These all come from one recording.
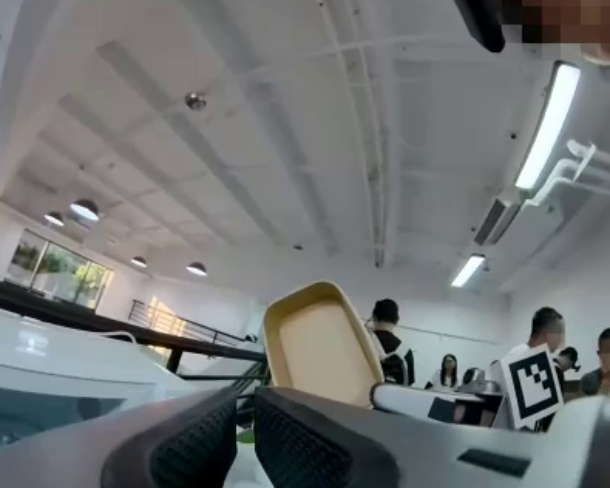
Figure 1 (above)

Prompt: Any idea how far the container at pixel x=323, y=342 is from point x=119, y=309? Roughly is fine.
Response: Around 7.5 m

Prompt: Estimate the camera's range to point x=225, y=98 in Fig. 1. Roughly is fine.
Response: Around 2.7 m

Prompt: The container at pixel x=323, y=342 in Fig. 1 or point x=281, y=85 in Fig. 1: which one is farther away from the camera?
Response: Point x=281, y=85 in Fig. 1

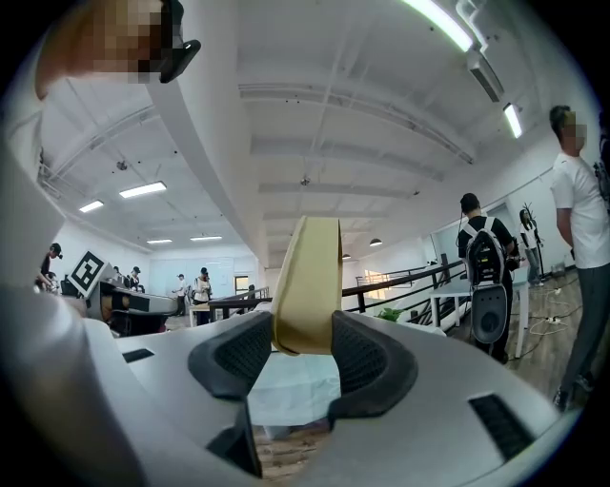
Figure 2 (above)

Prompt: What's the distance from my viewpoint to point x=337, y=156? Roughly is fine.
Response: Around 2.8 m

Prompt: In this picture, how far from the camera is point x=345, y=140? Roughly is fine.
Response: Around 2.6 m

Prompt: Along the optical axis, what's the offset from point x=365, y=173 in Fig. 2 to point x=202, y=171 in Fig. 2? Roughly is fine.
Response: Around -2.5 m

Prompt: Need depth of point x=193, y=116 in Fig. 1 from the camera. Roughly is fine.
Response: Around 3.0 m

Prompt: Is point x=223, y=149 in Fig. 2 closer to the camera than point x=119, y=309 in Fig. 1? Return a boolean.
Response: True

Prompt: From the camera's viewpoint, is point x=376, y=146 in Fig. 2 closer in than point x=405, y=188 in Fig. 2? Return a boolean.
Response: True

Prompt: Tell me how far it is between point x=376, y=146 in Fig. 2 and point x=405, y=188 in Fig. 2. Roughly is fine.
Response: Around 2.7 m

